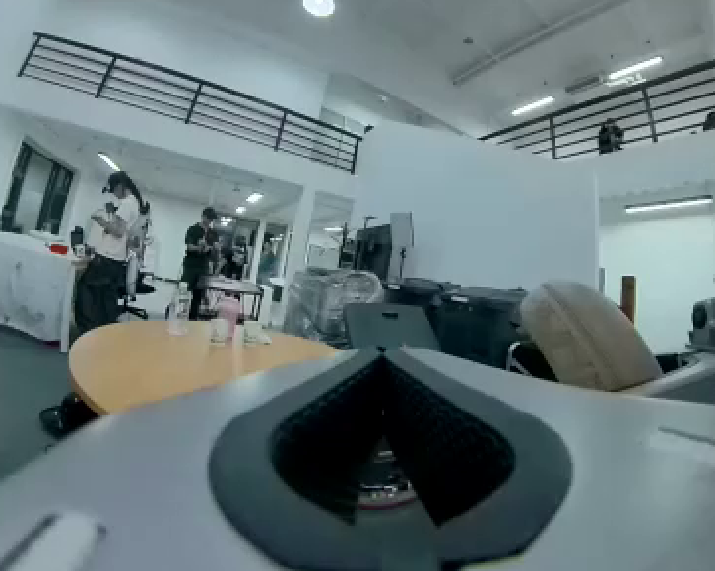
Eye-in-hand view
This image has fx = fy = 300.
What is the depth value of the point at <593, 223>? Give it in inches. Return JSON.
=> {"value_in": 72.7}
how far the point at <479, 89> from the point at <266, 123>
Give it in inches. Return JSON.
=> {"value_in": 222.3}
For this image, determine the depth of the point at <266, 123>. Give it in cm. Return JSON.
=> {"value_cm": 455.4}
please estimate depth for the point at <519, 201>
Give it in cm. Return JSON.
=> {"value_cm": 239.8}
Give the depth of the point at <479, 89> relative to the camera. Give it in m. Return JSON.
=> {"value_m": 6.255}
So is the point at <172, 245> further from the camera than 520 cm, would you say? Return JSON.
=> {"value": true}
